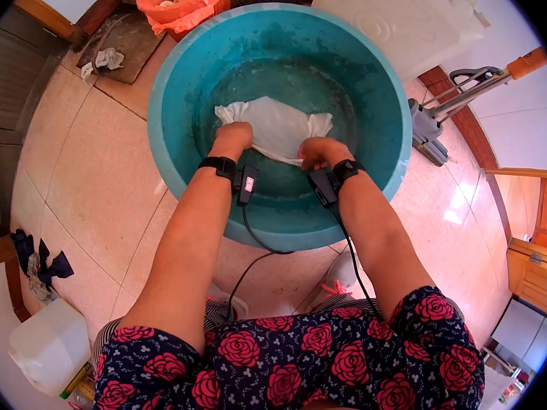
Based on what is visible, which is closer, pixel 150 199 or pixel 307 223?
pixel 307 223

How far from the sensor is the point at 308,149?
1.457ft

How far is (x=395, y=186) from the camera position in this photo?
15.02 inches

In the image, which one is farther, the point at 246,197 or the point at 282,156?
the point at 282,156

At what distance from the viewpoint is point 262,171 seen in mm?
508

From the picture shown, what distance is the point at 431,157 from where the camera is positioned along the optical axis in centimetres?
54.0

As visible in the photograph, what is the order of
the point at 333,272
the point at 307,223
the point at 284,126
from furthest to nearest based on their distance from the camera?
the point at 333,272
the point at 284,126
the point at 307,223

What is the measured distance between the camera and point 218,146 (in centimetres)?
34.3

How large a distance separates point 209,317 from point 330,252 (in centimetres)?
36.9

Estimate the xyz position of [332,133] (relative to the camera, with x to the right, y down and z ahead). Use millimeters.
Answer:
(156, -186, 516)

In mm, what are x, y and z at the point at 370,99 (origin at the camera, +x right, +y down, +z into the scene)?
(248, -264, 443)

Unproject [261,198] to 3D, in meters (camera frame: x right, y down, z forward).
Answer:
(-0.029, -0.015, 0.508)

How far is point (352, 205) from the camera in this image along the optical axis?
1.077 feet

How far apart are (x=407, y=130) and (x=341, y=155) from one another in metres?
0.182

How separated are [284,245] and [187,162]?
0.248m

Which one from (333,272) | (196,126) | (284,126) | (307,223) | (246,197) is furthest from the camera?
(333,272)

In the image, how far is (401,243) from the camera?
0.256 m

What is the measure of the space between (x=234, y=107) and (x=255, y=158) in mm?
142

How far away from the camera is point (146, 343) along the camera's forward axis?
12.8cm

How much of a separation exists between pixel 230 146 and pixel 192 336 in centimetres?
28.6

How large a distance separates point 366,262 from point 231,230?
0.226m

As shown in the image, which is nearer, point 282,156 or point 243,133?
point 243,133

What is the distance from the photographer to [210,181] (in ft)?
0.975
